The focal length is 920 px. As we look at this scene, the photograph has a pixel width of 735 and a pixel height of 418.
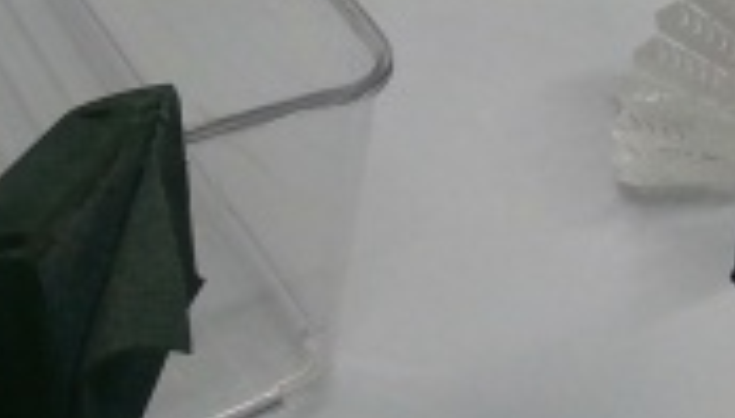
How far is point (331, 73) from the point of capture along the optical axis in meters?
0.151

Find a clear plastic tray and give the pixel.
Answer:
(335, 57)

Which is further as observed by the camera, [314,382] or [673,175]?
[673,175]

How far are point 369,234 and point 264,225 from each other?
0.075m

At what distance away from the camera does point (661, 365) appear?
198 millimetres

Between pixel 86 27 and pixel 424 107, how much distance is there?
0.096 m

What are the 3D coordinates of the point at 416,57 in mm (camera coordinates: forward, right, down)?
(269, 15, -45)

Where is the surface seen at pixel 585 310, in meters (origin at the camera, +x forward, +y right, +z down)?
(0.207, 0.050, 0.023)

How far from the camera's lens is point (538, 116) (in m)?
0.257

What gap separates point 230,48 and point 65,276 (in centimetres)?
11.7

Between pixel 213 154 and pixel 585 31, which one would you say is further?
pixel 585 31

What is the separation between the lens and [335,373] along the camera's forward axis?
18.6 cm

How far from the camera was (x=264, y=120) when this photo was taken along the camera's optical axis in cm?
12.4

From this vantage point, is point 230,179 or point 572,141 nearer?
point 230,179

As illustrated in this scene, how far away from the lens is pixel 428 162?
0.773 feet

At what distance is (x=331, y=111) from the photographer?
12.8cm

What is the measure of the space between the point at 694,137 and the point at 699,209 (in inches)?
1.00

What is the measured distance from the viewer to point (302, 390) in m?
0.180
